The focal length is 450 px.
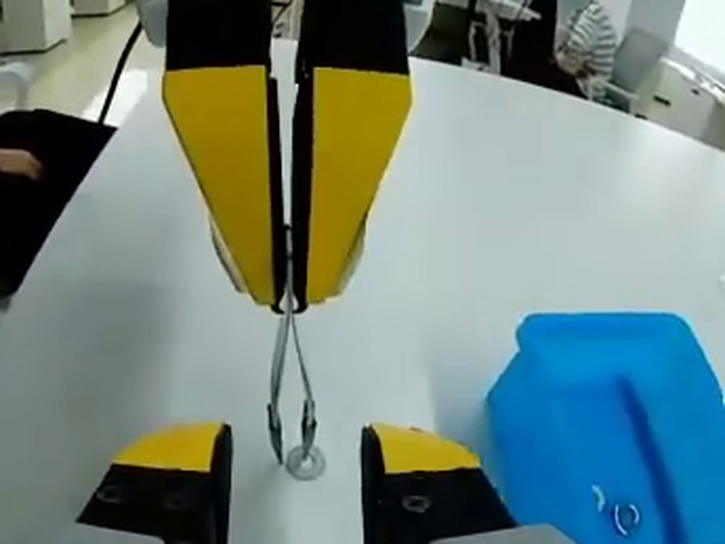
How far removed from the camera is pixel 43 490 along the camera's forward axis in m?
0.12

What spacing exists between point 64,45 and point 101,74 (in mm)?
872

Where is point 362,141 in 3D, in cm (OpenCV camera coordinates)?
(0.0, -2.5, 8.2)

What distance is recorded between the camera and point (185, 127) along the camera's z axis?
74 mm

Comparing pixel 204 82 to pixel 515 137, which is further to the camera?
pixel 515 137

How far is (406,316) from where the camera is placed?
0.783ft

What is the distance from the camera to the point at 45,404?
0.15 metres

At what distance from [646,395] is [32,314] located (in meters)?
0.34

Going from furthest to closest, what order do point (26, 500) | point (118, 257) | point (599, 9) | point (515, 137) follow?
point (599, 9), point (515, 137), point (118, 257), point (26, 500)

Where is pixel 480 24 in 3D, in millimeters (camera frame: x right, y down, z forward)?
(638, -1228, 1947)

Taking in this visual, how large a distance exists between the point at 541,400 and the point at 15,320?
0.800 ft

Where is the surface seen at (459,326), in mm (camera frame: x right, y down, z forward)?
(54, 31, 241)

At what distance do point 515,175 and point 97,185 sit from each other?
0.35 m

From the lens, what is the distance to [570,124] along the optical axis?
55.3 cm

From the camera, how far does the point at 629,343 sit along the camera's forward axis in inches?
8.09

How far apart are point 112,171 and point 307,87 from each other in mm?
257

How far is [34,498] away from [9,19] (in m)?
3.52

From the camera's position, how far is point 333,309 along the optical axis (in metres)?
0.23

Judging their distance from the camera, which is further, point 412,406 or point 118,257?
point 118,257

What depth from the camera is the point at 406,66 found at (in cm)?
8.4

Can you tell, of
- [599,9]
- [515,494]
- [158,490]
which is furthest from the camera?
[599,9]

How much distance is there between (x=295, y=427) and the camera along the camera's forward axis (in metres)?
0.18

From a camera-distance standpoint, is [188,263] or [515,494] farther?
[188,263]
